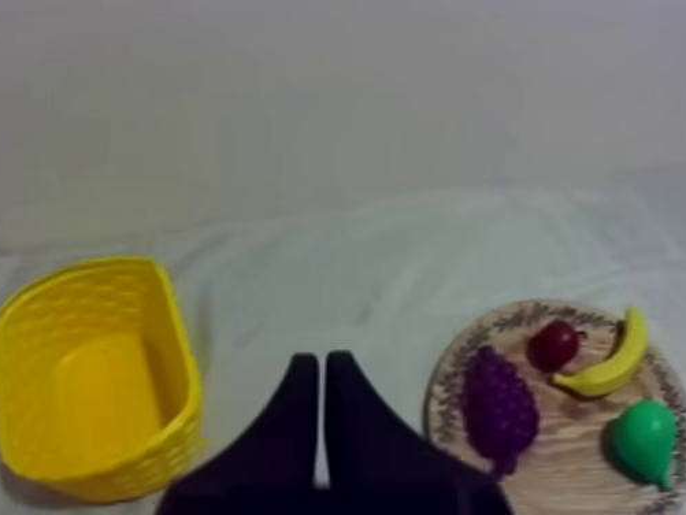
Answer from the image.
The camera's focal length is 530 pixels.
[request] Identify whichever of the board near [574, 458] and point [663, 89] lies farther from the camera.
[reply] point [663, 89]
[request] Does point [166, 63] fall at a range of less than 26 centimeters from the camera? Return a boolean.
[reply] False
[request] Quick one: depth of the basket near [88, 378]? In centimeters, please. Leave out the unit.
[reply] 53.1
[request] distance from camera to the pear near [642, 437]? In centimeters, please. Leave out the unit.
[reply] 45.5
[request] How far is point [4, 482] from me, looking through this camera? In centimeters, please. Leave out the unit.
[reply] 43.3
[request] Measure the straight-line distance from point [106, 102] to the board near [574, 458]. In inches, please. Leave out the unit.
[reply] 26.0
